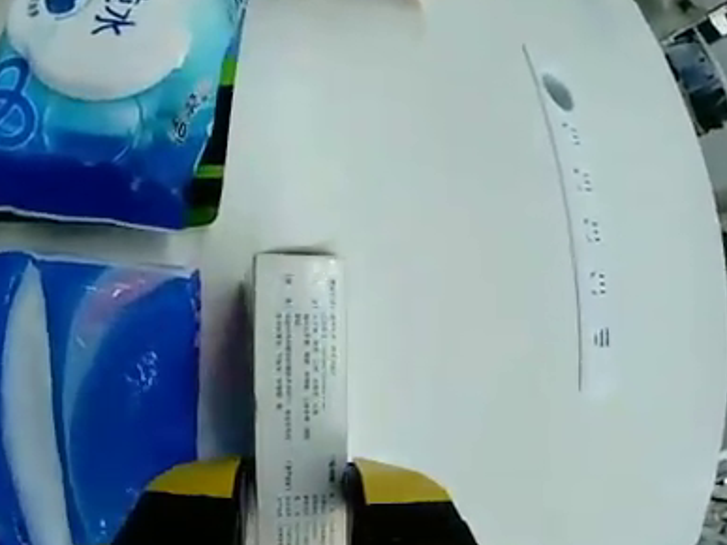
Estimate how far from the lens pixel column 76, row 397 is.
About 3.3 inches from the camera.
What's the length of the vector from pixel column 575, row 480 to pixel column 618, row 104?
About 15.9 inches.
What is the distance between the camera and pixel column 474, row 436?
It's 8.2 inches away.
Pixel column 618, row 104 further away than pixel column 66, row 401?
Yes.
